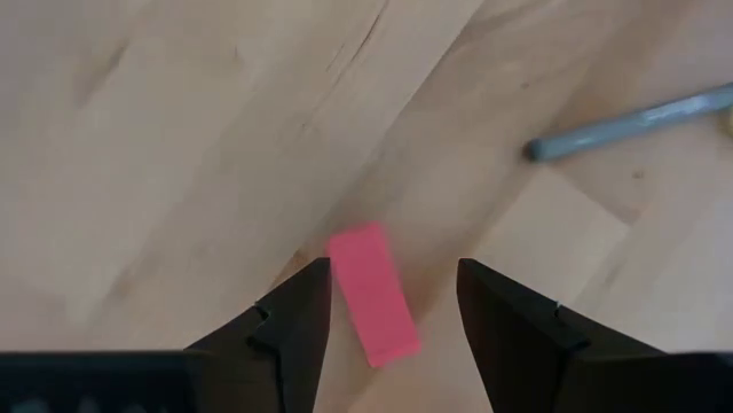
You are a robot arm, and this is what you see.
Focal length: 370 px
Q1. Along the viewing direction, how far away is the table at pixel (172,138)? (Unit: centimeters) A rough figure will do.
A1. 13 centimeters.

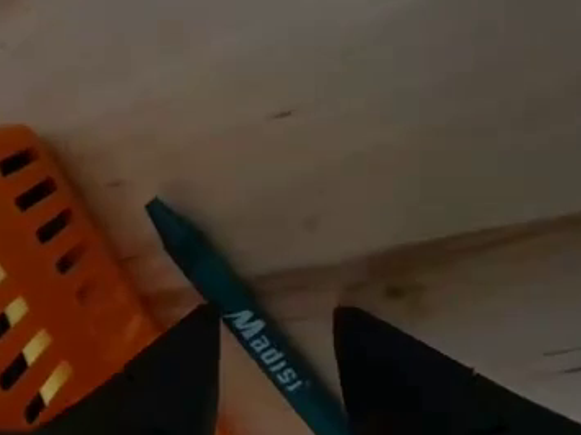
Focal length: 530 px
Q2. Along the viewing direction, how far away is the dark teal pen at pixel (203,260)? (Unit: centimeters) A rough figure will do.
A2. 10 centimeters.

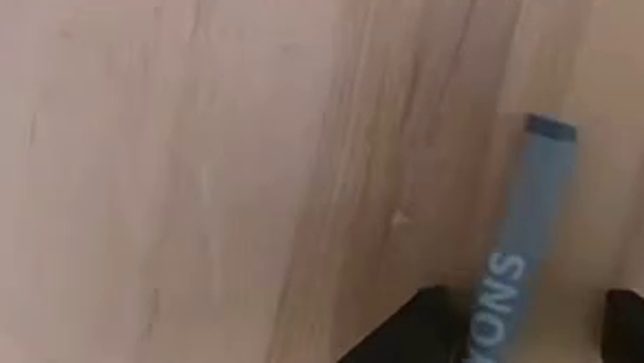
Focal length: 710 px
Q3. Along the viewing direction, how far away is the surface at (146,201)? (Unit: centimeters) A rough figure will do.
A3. 11 centimeters.

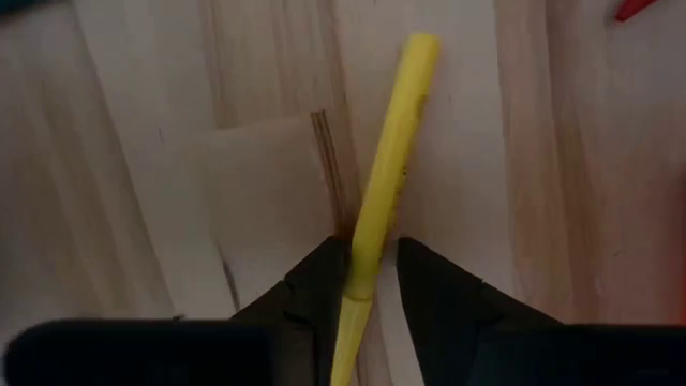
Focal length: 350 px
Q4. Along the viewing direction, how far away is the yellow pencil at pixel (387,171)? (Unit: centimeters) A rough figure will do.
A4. 9 centimeters.

